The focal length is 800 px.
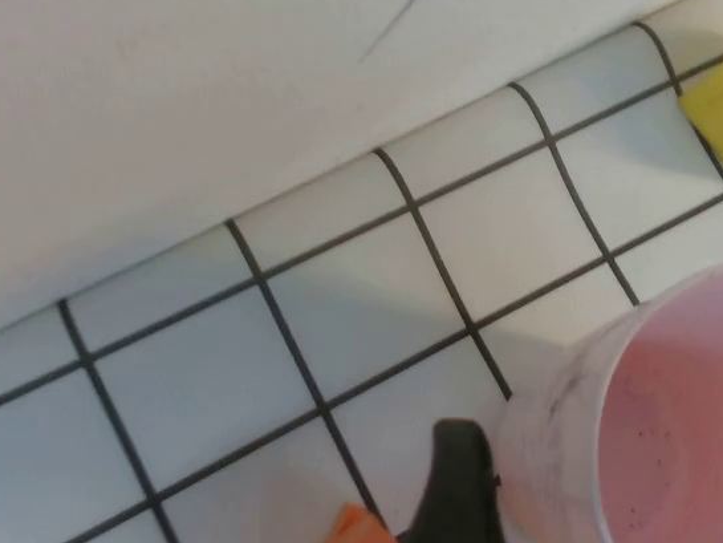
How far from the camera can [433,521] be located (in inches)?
3.31

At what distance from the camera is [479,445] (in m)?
0.10

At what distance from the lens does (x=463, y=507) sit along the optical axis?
87 mm

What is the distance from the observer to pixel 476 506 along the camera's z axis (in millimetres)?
87

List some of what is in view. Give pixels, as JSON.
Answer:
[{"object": "cup", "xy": [686, 442]}]

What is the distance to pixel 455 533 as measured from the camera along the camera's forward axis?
0.267 ft
